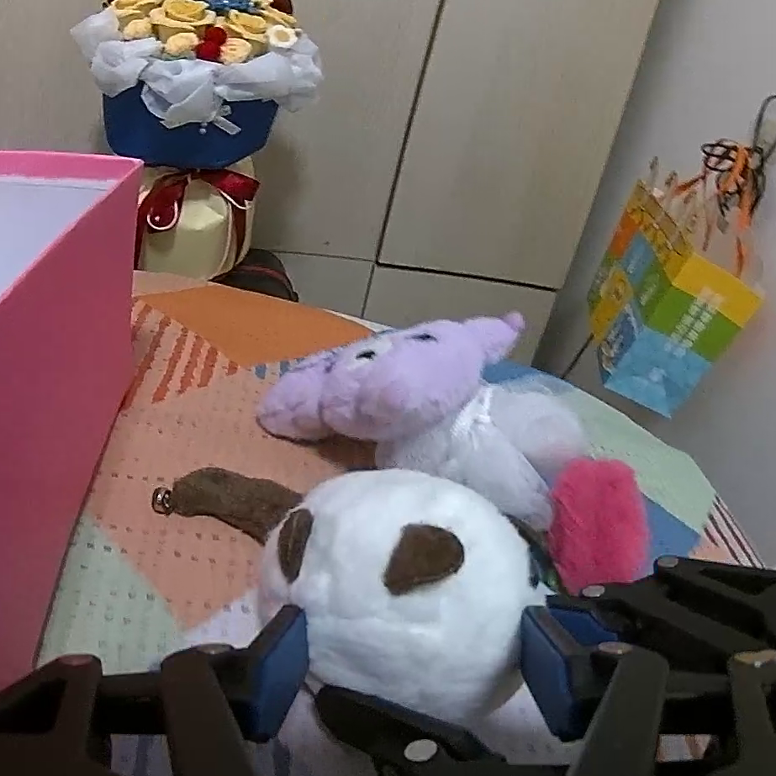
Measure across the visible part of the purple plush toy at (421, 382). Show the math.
Real span ≈ 11.5 cm
Opposite edges: (331, 350), (585, 442)
Apparent span = √((585 - 331)² + (442 - 350)²) = 270 px
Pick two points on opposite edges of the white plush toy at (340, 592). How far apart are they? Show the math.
Real span ≈ 5.6 cm
Opposite edges: (314, 676), (378, 471)
Apparent span = √((378 - 314)² + (676 - 471)²) = 215 px
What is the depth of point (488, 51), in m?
0.779
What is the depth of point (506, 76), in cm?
81.1
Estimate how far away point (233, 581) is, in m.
0.218
